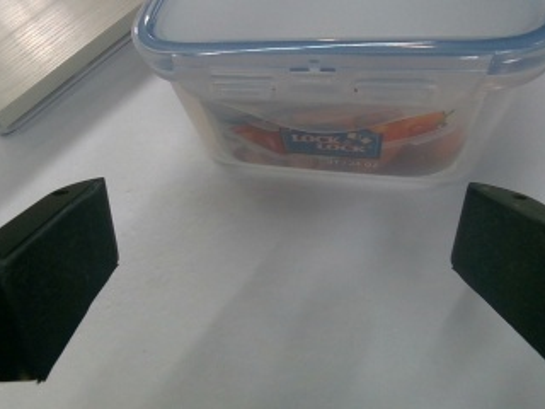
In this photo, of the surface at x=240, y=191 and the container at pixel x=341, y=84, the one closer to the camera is the container at pixel x=341, y=84.
